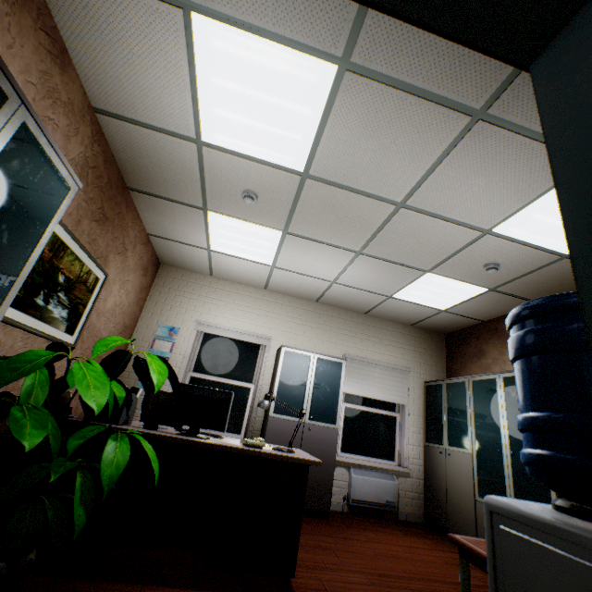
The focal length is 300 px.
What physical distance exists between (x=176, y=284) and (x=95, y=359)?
1850 mm

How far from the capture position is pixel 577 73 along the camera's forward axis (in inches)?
24.1

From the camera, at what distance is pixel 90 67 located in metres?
2.22

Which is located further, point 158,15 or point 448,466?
point 448,466

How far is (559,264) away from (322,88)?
10.9 ft

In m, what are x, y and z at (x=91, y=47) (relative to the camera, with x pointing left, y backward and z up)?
(1.44, -2.08, 1.75)

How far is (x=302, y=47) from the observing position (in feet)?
6.15

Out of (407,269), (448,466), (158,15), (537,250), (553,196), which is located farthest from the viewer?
(448,466)

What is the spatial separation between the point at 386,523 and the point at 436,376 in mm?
2628

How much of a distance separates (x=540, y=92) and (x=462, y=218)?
2571 millimetres

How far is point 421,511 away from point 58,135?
6.62 metres

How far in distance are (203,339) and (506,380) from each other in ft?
15.0

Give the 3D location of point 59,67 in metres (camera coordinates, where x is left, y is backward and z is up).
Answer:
(1.67, -2.09, 1.61)

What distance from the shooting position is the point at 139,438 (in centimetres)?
194

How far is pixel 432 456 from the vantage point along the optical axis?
15.9 feet

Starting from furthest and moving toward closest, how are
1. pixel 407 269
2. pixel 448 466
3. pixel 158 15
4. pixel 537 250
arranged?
pixel 448 466 → pixel 407 269 → pixel 537 250 → pixel 158 15

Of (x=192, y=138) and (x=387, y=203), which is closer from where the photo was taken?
(x=192, y=138)

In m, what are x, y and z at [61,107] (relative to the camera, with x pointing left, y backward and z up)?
(1.74, -2.20, 1.40)

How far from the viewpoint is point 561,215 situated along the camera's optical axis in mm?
570

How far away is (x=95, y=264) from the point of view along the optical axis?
314cm

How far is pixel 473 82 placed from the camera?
1882mm

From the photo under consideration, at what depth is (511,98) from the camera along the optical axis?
75.8 inches

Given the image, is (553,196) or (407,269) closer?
(553,196)
